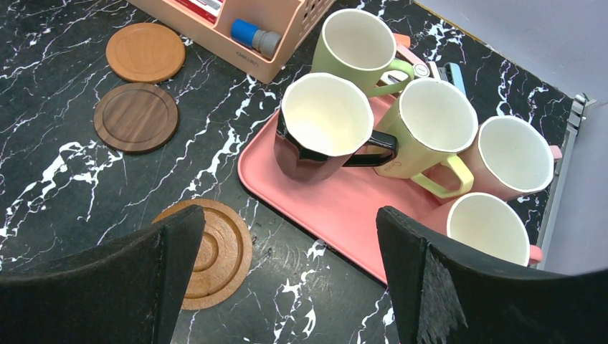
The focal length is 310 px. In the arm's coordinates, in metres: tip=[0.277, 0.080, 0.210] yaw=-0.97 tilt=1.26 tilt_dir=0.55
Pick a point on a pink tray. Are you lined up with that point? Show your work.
Pink tray: at (332, 207)
Spot straight below the gripper: (263, 261)
Error right in the image: about 0.077 m
Error up in the image: about 0.061 m
Image right, in the arm's axes = (cos(yaw), sin(yaw)) = (cos(-0.97), sin(-0.97)) = (0.565, -0.825)
Image up, in the arm's axes = (-sin(yaw), cos(yaw)) = (0.825, 0.565)
Move = error right * image right + error up * image up = 0.077 * (0.565, -0.825) + 0.061 * (0.825, 0.565) = (0.094, -0.029) m
Target = tip + move = (0.277, 0.080) + (0.094, -0.029) = (0.371, 0.051) m
Distance to move = sqrt(0.094^2 + (-0.029)^2) = 0.098 m
Lined up (within 0.02 m)? 0.098 >= 0.02, so no
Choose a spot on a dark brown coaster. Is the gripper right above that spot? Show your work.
Dark brown coaster: at (135, 120)
Spot straight below the gripper: (263, 261)
Error right in the image: about -0.151 m
Error up in the image: about 0.152 m
Image right, in the arm's axes = (cos(yaw), sin(yaw)) = (cos(-0.97), sin(-0.97)) = (0.565, -0.825)
Image up, in the arm's axes = (-sin(yaw), cos(yaw)) = (0.825, 0.565)
Move = error right * image right + error up * image up = -0.151 * (0.565, -0.825) + 0.152 * (0.825, 0.565) = (0.040, 0.210) m
Target = tip + move = (0.277, 0.080) + (0.040, 0.210) = (0.317, 0.290) m
Distance to move = sqrt(0.040^2 + 0.210^2) = 0.214 m
Lined up (within 0.02 m)? 0.214 >= 0.02, so no
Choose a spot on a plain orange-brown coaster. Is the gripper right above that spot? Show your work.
Plain orange-brown coaster: at (144, 49)
Spot straight below the gripper: (263, 261)
Error right in the image: about -0.157 m
Error up in the image: about 0.250 m
Image right, in the arm's axes = (cos(yaw), sin(yaw)) = (cos(-0.97), sin(-0.97)) = (0.565, -0.825)
Image up, in the arm's axes = (-sin(yaw), cos(yaw)) = (0.825, 0.565)
Move = error right * image right + error up * image up = -0.157 * (0.565, -0.825) + 0.250 * (0.825, 0.565) = (0.118, 0.271) m
Target = tip + move = (0.277, 0.080) + (0.118, 0.271) = (0.395, 0.351) m
Distance to move = sqrt(0.118^2 + 0.271^2) = 0.296 m
Lined up (within 0.02 m)? 0.296 >= 0.02, so no
